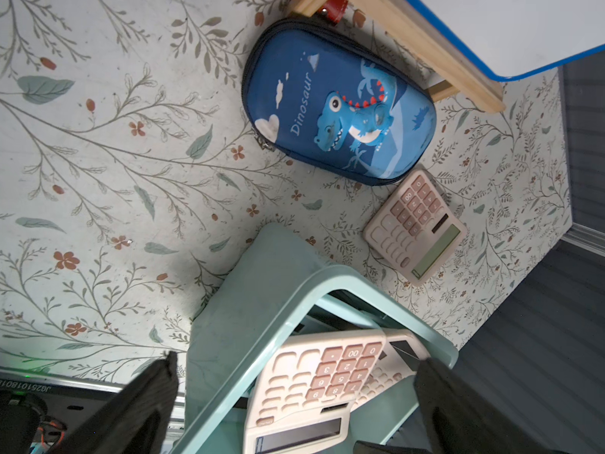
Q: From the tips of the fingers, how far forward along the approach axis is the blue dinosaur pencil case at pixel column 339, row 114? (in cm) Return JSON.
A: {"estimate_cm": 19.6}
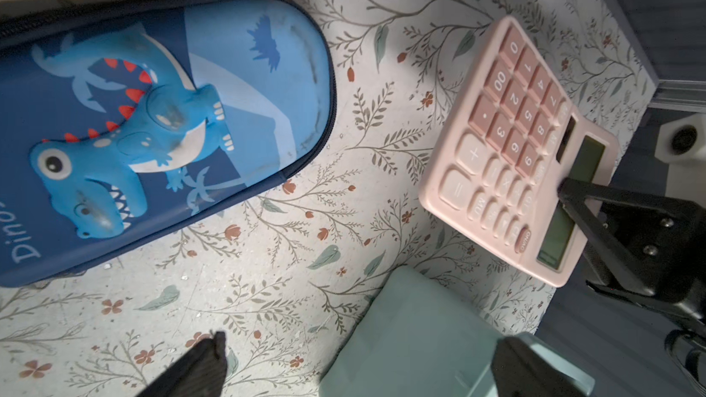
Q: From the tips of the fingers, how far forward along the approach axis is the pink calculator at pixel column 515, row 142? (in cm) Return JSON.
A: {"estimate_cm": 9.7}
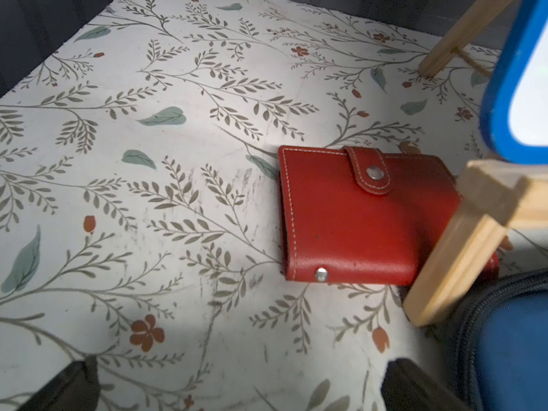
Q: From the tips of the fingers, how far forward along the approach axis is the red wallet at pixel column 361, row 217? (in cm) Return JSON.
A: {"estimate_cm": 7.4}
